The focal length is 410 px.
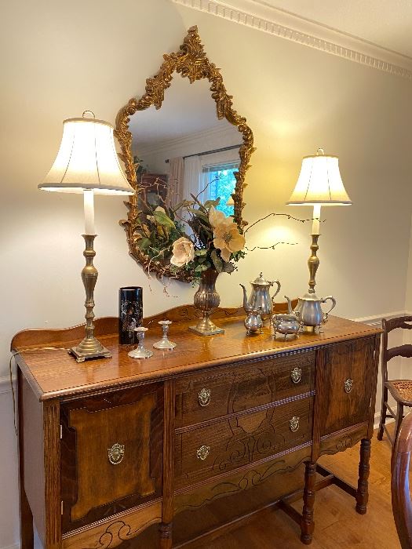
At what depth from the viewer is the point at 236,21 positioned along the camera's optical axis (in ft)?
6.75

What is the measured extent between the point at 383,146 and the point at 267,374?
192 cm

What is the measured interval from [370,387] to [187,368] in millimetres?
1150

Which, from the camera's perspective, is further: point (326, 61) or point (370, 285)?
point (370, 285)

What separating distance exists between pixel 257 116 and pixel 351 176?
0.82 meters

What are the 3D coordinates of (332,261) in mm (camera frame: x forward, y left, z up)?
(2666, -812, 83)

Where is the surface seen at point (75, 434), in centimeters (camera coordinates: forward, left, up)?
(130, 41, -50)

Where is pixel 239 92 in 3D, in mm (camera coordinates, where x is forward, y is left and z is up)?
(2131, -173, 938)

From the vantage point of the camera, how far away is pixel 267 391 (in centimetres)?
175

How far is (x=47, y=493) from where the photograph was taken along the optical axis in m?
1.27

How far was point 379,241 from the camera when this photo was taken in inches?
114

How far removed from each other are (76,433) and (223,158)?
1.44m

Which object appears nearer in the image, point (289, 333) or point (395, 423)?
point (289, 333)

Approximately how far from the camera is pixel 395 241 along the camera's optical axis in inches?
117

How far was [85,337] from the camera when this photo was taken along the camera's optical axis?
1641 mm

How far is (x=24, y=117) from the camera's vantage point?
1614 mm

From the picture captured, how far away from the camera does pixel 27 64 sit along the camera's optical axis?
5.24ft

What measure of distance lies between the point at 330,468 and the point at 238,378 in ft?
4.57

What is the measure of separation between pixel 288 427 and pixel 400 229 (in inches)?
73.1

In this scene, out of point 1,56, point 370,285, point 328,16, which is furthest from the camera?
point 370,285

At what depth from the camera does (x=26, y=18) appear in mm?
1573

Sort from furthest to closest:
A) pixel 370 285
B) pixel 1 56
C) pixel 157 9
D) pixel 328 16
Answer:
pixel 370 285, pixel 328 16, pixel 157 9, pixel 1 56

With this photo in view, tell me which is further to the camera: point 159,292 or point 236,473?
point 159,292
